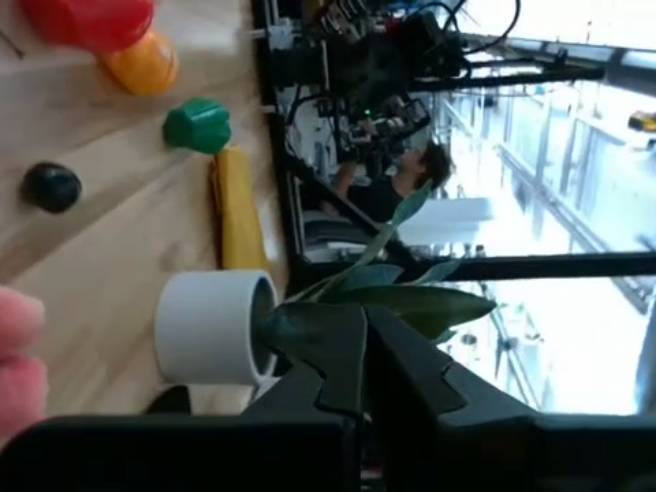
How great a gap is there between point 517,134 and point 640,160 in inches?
55.53

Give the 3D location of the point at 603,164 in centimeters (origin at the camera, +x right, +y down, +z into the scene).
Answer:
(206.5, -60.9, 328.7)

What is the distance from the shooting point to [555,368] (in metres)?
3.802

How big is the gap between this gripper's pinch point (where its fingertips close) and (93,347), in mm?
213

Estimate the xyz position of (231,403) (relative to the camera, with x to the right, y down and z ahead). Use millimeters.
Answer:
(-106, 174, 485)

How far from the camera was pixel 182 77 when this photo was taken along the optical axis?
15.41 inches

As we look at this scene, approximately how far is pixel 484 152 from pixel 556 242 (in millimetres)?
1124

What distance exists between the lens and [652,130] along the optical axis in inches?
110.39

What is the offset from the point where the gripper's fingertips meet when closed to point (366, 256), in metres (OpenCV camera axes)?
(0.020, -0.012, 0.241)

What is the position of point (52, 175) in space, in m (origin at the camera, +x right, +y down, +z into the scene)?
(-0.131, -0.034, 0.211)

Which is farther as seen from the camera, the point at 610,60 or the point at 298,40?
the point at 610,60

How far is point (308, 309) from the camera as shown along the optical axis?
13.22 inches

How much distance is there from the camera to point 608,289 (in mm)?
3192

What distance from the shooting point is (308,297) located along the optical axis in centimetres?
35.2

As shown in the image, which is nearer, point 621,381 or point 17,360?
point 17,360

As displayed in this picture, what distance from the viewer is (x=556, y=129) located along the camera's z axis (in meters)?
3.780

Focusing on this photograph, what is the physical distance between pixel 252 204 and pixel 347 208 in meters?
0.265

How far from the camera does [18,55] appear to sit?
0.692 feet

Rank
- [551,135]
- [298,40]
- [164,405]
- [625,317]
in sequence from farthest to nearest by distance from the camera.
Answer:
[551,135] > [625,317] > [298,40] > [164,405]

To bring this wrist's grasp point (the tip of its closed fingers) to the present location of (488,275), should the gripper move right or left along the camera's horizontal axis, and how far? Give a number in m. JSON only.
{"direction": "right", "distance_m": 0.273}

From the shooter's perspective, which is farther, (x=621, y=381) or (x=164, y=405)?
(x=621, y=381)

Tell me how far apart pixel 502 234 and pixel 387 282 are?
4.013 meters

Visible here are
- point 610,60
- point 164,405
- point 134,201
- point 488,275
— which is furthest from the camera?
point 610,60

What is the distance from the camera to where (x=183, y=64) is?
1.298 ft

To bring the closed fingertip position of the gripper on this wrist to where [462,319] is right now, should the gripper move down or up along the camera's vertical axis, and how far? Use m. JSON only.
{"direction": "down", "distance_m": 0.025}

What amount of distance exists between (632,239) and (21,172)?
11.694 feet

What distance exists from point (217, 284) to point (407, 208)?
0.159 meters
